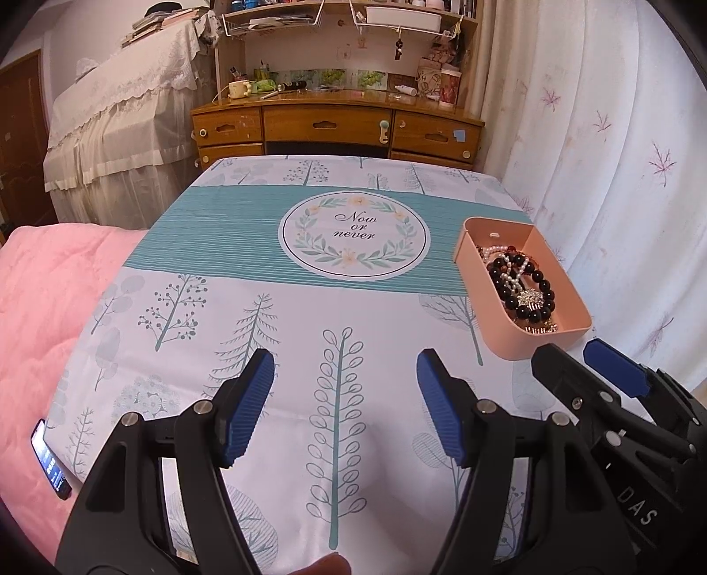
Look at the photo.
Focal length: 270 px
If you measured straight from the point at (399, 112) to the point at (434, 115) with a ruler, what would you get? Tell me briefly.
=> About 12.8cm apart.
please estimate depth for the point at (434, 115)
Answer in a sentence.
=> It's roughly 81.2cm from the lens.
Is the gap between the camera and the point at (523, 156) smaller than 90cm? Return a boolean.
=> True
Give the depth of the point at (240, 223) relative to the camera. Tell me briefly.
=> Around 36.3cm.
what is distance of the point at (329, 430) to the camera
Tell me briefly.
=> Looks like 18.1cm.
